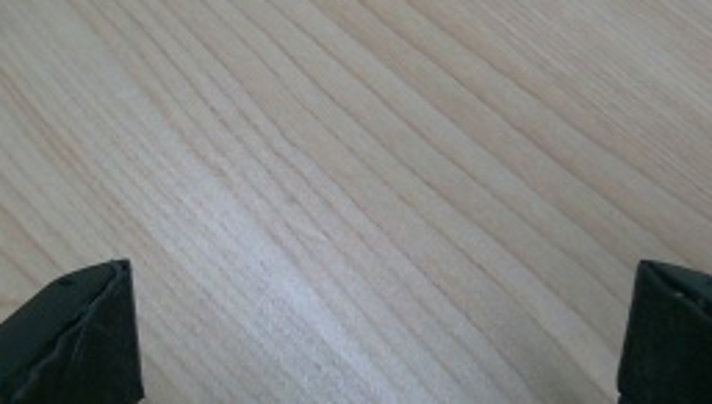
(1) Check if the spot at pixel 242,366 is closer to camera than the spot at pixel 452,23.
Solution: Yep.
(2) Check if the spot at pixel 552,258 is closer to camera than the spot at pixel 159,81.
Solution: Yep.
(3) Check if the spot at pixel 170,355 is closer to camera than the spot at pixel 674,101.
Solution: Yep.
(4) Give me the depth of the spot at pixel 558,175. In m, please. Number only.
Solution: 0.144
